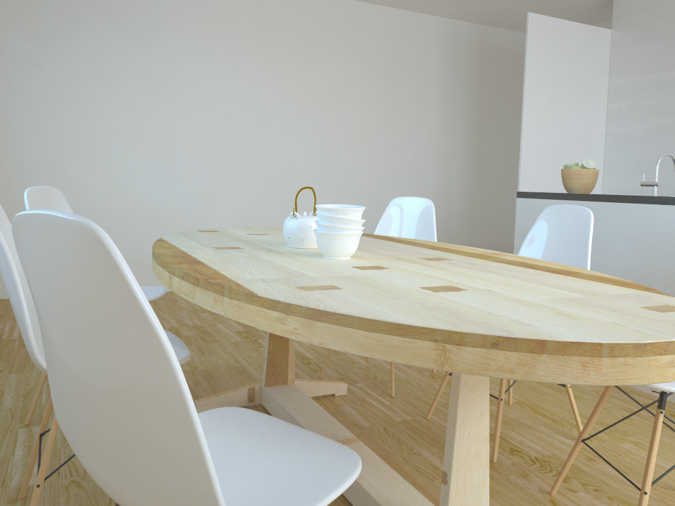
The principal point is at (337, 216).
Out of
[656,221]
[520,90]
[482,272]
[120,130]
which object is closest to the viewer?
[482,272]

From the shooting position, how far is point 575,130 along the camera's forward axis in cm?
501

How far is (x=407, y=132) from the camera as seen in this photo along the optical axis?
5.87 meters

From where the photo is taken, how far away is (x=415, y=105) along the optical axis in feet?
19.3

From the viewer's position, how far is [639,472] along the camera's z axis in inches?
78.9

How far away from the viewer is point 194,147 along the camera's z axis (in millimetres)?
4958

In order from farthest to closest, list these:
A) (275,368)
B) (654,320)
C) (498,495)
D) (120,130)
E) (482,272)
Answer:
(120,130) > (275,368) > (498,495) > (482,272) > (654,320)

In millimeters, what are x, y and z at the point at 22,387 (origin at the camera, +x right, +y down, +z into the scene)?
(-1395, 761, 2586)

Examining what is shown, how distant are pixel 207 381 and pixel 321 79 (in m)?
3.39

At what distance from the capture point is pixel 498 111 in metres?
6.35

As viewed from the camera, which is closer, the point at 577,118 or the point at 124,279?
the point at 124,279

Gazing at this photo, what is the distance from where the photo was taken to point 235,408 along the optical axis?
120 centimetres

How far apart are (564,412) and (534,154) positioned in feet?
9.02

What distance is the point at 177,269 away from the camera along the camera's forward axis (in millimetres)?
1442

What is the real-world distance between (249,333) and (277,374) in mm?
1243

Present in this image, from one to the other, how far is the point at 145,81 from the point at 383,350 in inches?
171

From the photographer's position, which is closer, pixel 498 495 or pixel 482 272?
pixel 482 272

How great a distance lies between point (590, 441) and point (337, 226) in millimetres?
1400

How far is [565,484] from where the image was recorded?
6.23ft

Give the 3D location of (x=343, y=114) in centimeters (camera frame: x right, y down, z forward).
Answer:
(6, -97, 554)

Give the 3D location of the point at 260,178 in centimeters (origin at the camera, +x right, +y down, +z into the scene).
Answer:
(-69, -33, 522)

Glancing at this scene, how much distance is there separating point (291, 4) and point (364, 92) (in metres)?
1.05

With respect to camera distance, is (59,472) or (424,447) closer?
(59,472)
